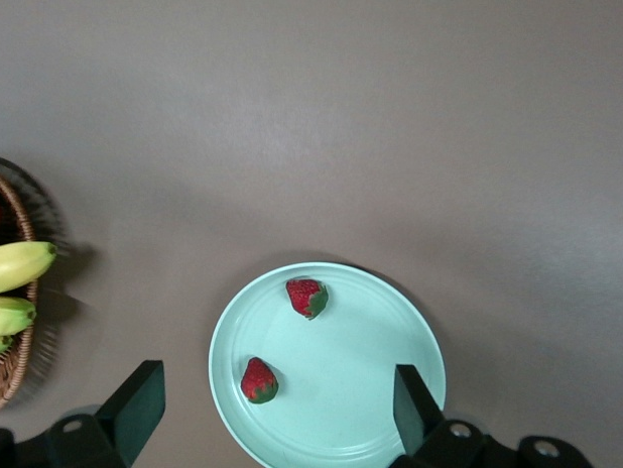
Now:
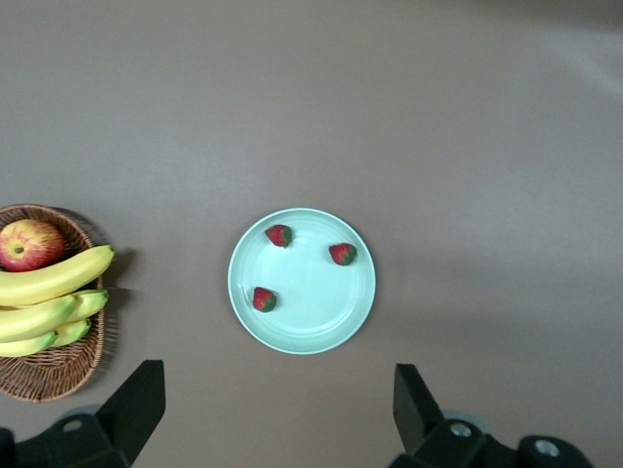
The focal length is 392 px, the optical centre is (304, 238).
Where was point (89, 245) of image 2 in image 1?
[25, 232]
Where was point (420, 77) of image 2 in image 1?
out of view
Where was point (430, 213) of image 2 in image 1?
[572, 329]
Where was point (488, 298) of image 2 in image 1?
out of view
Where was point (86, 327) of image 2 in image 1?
[1, 346]
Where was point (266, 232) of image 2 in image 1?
[288, 284]
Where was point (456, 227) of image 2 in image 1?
[611, 365]
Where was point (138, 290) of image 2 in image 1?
[91, 306]
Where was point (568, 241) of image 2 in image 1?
out of view
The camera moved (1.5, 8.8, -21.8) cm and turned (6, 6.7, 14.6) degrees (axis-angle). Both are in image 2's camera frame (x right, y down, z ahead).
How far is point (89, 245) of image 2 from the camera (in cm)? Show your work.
In image 1: (25, 232)
Lens distortion: small
Without the rotation = (25, 232) rotated by (-6, -6.7, -14.6) degrees = (-41, 359)
Parallax in x = -41 - 89 = -130 px
Pixels from centre = -41 - 304 = -345 px
Depth = (focal length * move right - pixels from centre * move ahead) / parallax = (392 * 1.5 - (-345) * (-21.8)) / (-130) = (588 - 7521) / (-130) = -6933 / (-130) = 53.3 cm
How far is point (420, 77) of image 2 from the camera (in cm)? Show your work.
In image 1: out of view, so can't triangulate
Estimated depth ~ 53.0 cm
